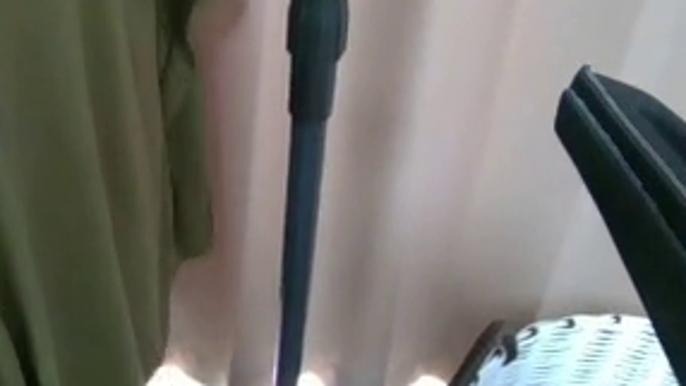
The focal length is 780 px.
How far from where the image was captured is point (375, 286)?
3.325 ft

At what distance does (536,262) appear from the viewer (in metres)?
1.015

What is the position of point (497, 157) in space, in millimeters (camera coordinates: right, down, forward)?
(165, -41, 889)

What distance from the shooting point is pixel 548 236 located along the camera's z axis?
0.985 m

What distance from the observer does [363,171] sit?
869 millimetres

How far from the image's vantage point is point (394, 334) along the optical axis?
108.7cm

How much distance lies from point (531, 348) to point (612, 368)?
82mm

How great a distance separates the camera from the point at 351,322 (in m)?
1.057

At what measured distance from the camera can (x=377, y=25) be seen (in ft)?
2.403

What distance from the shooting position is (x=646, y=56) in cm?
81.6

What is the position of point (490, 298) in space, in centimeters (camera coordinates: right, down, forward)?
(18.3, 13.2, 105.6)

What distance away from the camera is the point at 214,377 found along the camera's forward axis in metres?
1.083

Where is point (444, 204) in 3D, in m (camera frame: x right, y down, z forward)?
(0.112, 0.011, 0.927)
